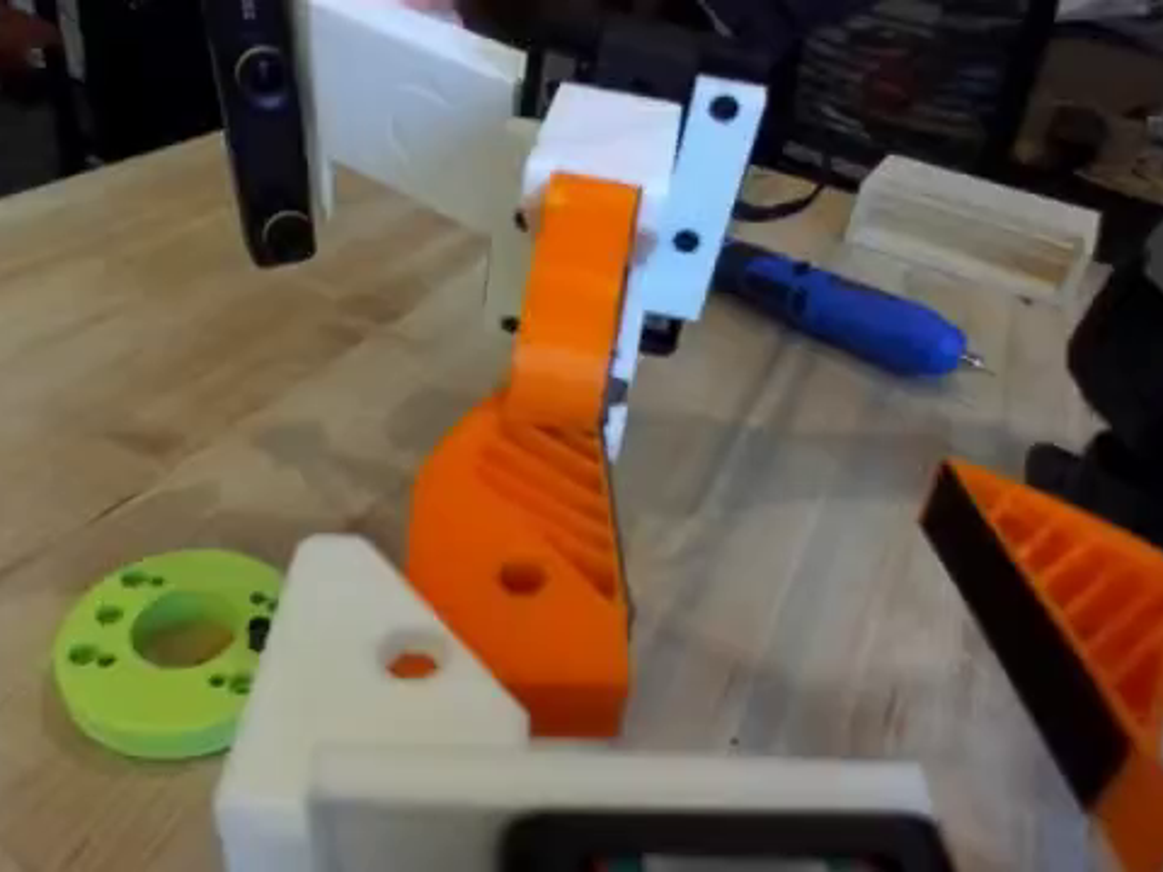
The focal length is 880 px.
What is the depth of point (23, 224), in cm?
59.4
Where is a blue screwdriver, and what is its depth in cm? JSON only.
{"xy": [878, 325], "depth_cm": 56.8}
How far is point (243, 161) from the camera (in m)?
0.329
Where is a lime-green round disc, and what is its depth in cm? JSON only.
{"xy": [156, 710], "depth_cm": 29.3}
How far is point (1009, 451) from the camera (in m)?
0.526
